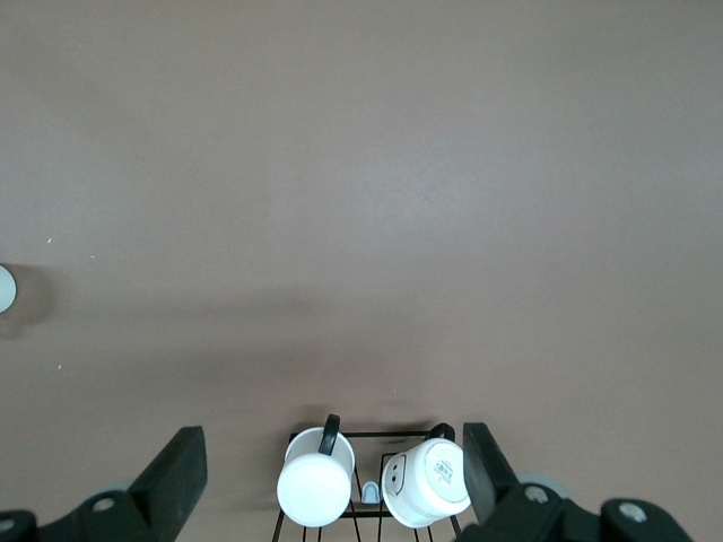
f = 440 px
the cup seen at (314, 480) vert. offset from the gripper's centerline, wrist cam: down: 21.3 cm
the cup seen at (314, 480) offset left or right of the jaws: left: 4.3 cm
the cup seen at (314, 480) forward offset from the jaw tips along the tool axis: 30.8 cm
